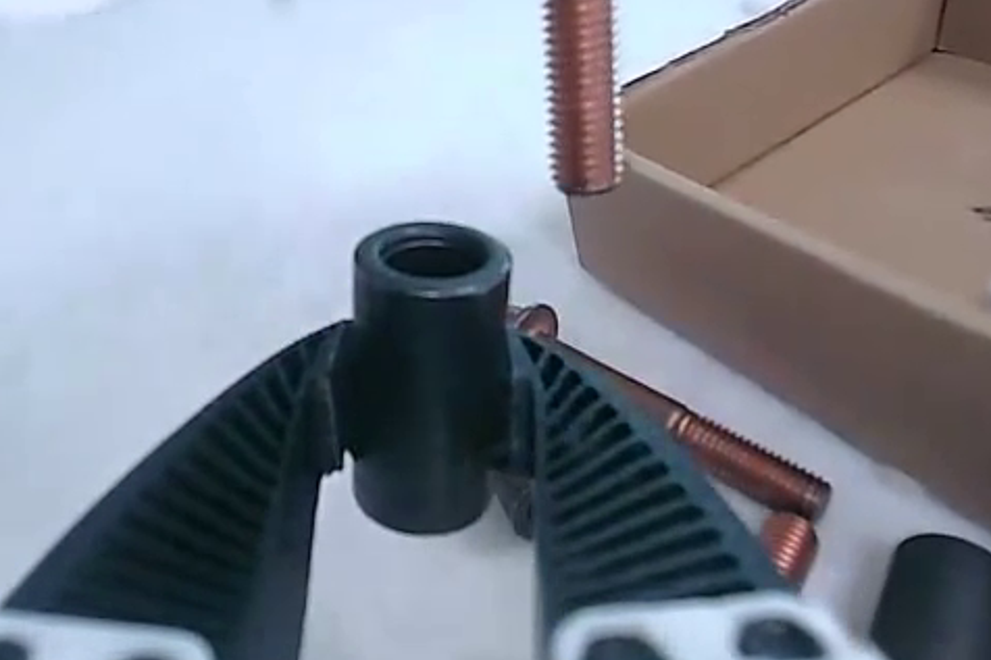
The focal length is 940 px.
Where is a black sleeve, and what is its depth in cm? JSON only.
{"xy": [432, 348], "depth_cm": 10.9}
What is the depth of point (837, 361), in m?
0.170
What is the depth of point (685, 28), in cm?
34.6
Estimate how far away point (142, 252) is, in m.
0.267
